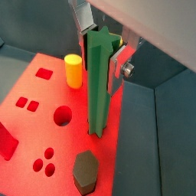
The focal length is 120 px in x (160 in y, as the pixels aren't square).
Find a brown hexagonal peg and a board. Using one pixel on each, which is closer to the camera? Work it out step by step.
Brown hexagonal peg: at (85, 171), depth ≈ 14.3 cm
Board: at (80, 139), depth ≈ 21.4 cm
Compare the depths: 14.3 < 21.4
Closer to the camera: brown hexagonal peg
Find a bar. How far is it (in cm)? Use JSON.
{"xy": [98, 85], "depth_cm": 15.0}
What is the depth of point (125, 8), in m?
0.071
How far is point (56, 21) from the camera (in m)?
0.327
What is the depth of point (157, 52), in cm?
30.5
